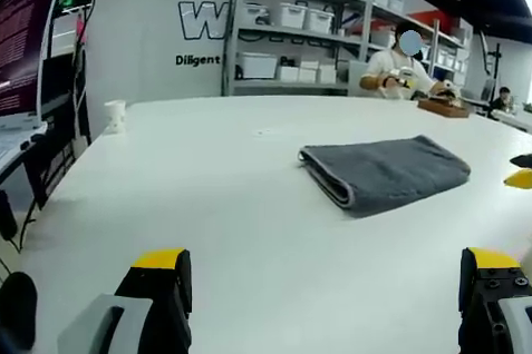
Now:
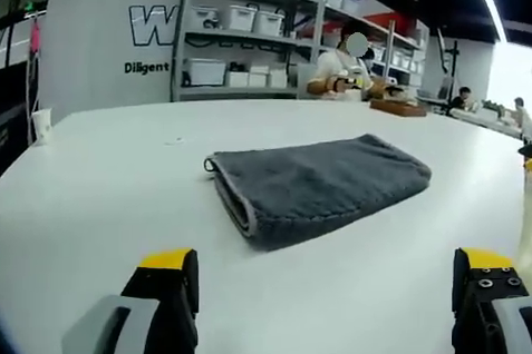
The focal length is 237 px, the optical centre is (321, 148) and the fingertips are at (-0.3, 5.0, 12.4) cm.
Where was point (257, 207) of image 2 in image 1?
[353, 187]
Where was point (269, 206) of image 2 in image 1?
[361, 186]
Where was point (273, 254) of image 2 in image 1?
[360, 221]
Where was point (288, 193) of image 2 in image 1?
[370, 178]
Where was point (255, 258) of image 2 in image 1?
[351, 223]
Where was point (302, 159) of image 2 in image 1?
[374, 154]
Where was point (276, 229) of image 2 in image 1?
[367, 202]
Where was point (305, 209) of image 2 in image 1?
[383, 190]
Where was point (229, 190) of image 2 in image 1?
[325, 175]
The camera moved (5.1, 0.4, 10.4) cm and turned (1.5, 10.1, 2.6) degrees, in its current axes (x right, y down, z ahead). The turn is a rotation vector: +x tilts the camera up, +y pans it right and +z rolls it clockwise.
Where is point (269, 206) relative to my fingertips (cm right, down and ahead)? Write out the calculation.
Same point in image 1: (361, 186)
Lens distortion: small
With the camera's turn undone = (361, 186) rotated by (-1.5, -10.1, -2.6) degrees = (321, 191)
Shift in x = 321 − 269 = 52 px
Pixels from centre = 321 − 321 = 0 px
Depth = (focal length × move right − pixels from centre × move ahead) / shift = (237 × 5.1 − 0 × 10.4) / 52 = (1208.7 − 0) / 52 = 1208.7 / 52 = 23.2 cm
Right of the camera ≈ -5.3 cm
Down from the camera ≈ 5.9 cm
Offset = (right, down, depth) − fingertips = (-5.3, 5.9, 23.2) − (-0.3, 5.0, 12.4) = (-5.0, 0.9, 10.8) cm
Would closing now pinch that exact spot? no
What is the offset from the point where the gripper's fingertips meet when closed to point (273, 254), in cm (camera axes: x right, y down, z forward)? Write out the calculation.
Same point in image 1: (360, 221)
Lens distortion: too large to triangulate
Estimated depth ≈ 20.4 cm
Right of the camera ≈ -4.5 cm
Down from the camera ≈ 10.0 cm
Offset = (right, down, depth) − fingertips = (-4.5, 10.0, 20.4) − (-0.3, 5.0, 12.4) = (-4.2, 5.0, 8.0) cm
Would closing now pinch that exact spot? no
